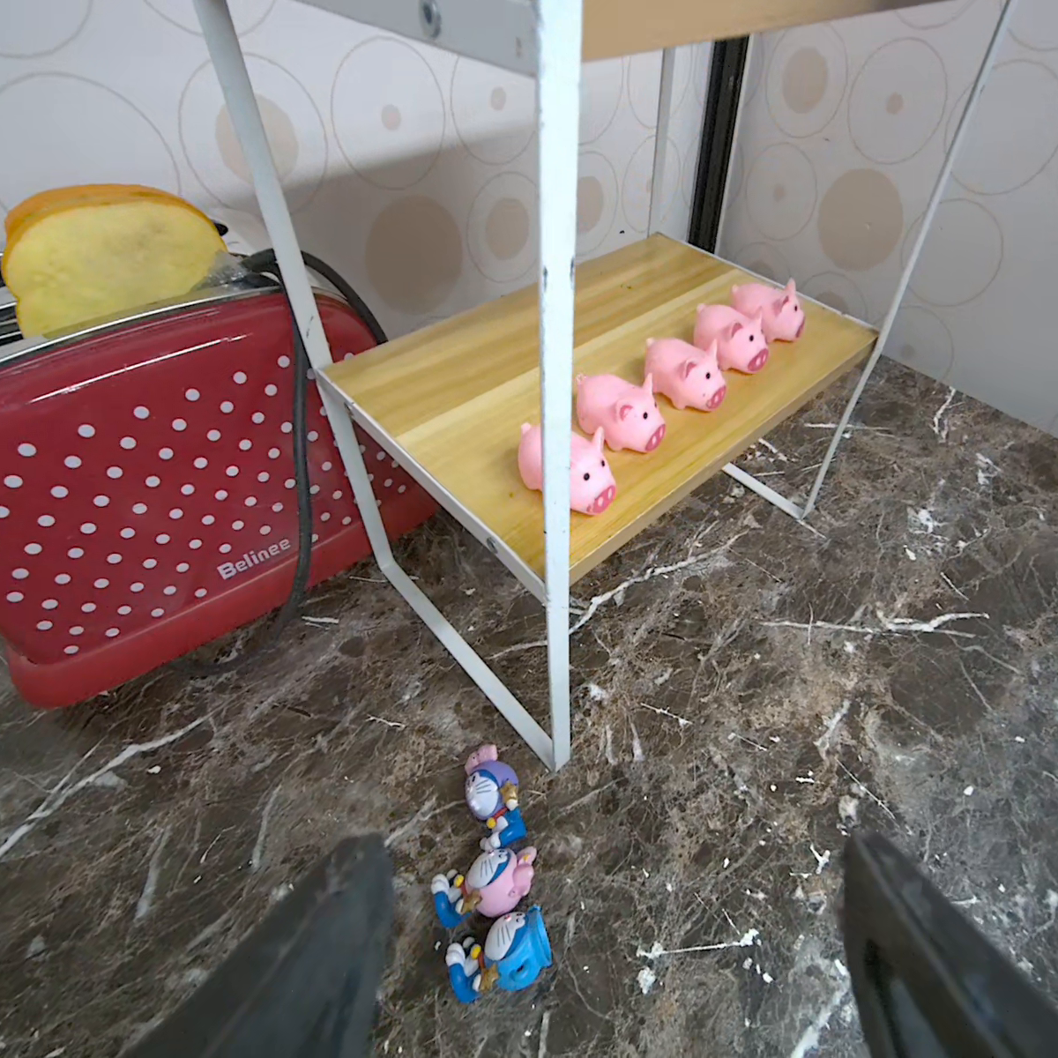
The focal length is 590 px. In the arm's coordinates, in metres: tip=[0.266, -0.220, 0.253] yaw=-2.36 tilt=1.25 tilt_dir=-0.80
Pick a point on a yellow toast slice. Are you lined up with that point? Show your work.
Yellow toast slice: at (112, 251)
Where the gripper would land if it went straight down: (593, 1053)
Error right in the image ~ -0.256 m
Error up in the image ~ 0.280 m
Image right, in the arm's axes = (cos(yaw), sin(yaw)) = (cos(-2.36), sin(-2.36)) = (-0.710, -0.704)
Image up, in the arm's axes = (-sin(yaw), cos(yaw)) = (0.704, -0.710)
Move = error right * image right + error up * image up = -0.256 * (-0.710, -0.704) + 0.280 * (0.704, -0.710) = (0.379, -0.019) m
Goal = tip + move = (0.266, -0.220) + (0.379, -0.019) = (0.645, -0.239) m
Distance to move = sqrt(0.379**2 + (-0.019)**2) = 0.379 m
Lined up (within 0.02 m)? 0.379 >= 0.02, so no
